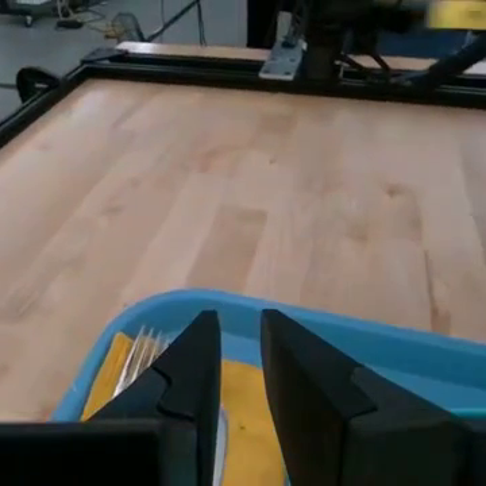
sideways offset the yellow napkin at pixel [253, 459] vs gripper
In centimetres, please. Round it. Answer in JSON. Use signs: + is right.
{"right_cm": 2}
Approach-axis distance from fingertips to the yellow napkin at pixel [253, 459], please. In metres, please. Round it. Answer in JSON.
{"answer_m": 0.09}
